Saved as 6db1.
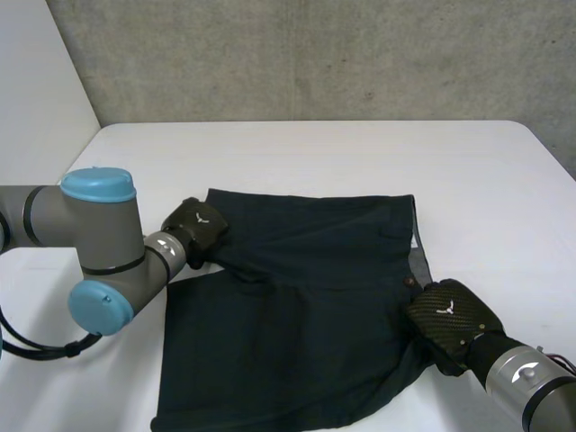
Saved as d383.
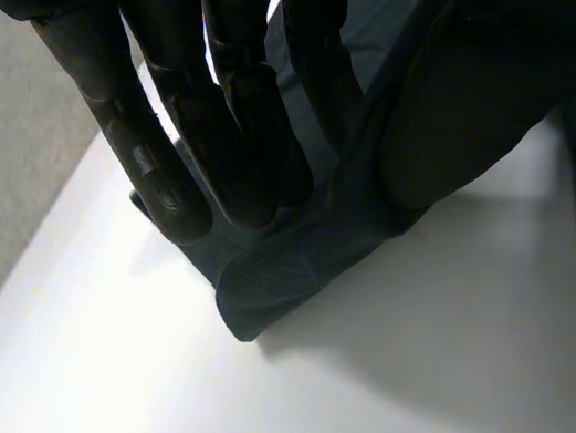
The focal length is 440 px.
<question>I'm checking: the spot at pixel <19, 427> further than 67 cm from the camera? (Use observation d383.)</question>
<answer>No</answer>
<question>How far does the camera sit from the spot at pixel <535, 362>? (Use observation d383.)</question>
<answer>9.9 cm</answer>
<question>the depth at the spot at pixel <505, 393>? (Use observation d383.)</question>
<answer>10.0 cm</answer>
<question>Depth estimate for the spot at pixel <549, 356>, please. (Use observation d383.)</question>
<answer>9.8 cm</answer>
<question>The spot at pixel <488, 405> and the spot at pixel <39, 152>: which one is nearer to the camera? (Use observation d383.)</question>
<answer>The spot at pixel <488, 405></answer>
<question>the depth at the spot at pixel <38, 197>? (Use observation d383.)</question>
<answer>53.4 cm</answer>
